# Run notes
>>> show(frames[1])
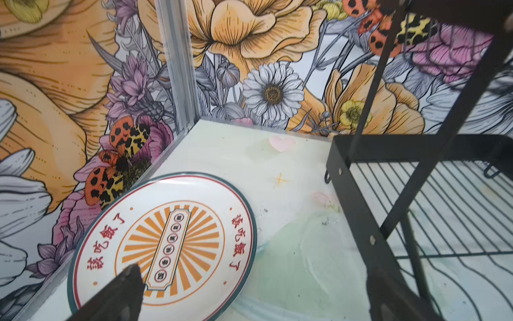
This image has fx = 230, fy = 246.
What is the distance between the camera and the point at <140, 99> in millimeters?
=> 392 millimeters
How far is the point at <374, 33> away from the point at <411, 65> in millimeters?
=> 81 millimeters
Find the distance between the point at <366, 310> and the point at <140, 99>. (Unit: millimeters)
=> 424 millimeters
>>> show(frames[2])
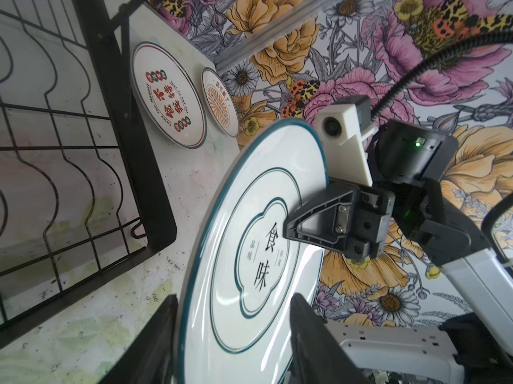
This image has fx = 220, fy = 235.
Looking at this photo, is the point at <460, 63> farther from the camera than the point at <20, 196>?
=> yep
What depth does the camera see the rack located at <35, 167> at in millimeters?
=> 184 millimeters
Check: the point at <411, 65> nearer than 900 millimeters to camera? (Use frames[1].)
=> yep
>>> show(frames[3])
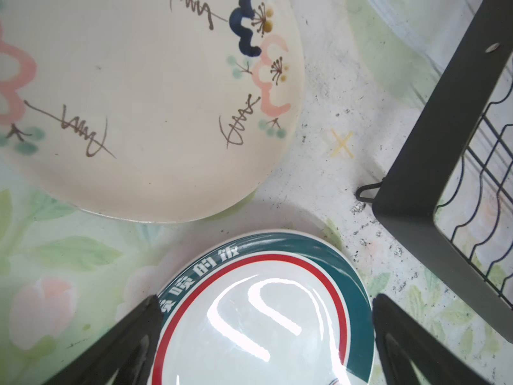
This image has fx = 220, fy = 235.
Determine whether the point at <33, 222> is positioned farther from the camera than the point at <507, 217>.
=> nope
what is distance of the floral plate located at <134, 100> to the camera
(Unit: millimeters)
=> 153 millimeters
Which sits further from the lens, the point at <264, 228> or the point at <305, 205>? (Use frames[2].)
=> the point at <305, 205>
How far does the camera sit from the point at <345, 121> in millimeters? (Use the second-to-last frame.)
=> 203 millimeters
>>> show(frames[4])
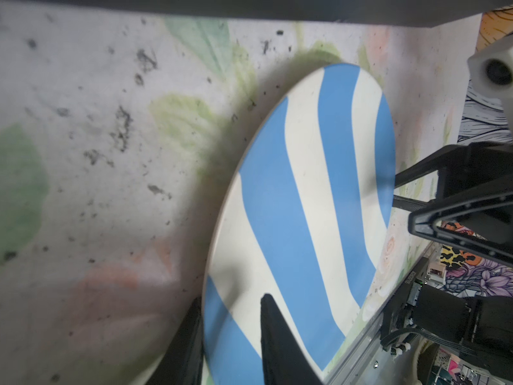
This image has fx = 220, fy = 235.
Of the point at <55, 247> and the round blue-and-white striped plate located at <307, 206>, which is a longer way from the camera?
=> the round blue-and-white striped plate located at <307, 206>
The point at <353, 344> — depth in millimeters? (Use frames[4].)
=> 257 millimeters
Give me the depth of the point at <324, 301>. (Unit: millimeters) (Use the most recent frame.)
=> 164 millimeters
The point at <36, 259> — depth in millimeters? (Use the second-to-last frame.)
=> 145 millimeters
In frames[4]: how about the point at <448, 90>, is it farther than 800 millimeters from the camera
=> nope
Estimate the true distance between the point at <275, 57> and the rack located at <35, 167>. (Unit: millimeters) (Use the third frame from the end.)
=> 733 millimeters
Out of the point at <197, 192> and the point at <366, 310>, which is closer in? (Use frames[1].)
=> the point at <366, 310>
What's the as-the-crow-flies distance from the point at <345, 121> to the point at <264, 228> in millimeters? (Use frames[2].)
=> 119 millimeters
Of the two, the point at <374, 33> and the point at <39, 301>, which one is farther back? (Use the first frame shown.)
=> the point at <374, 33>
